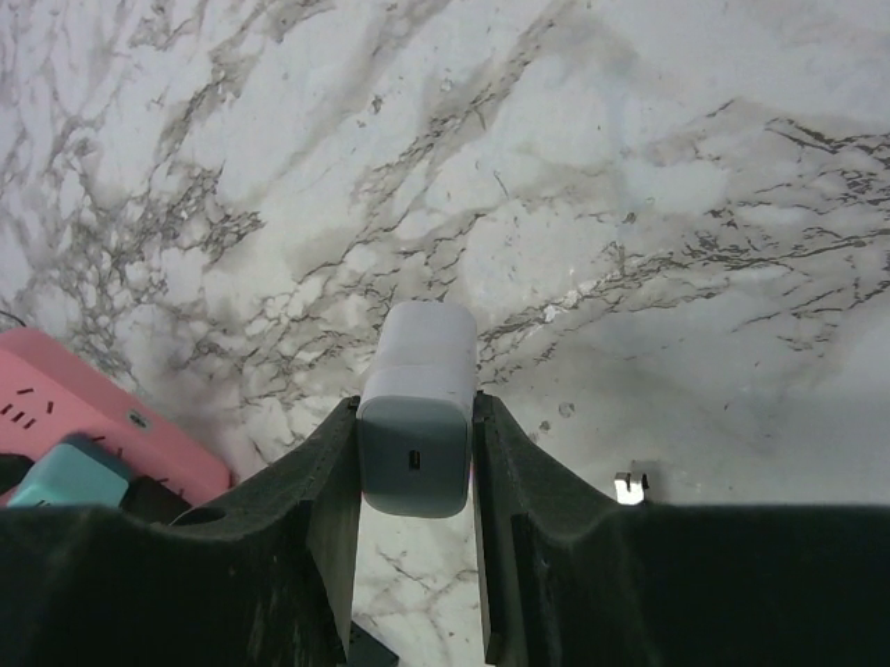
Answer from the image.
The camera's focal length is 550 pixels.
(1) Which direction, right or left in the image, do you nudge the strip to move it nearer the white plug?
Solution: Right.
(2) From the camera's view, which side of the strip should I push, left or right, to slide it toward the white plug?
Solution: Left.
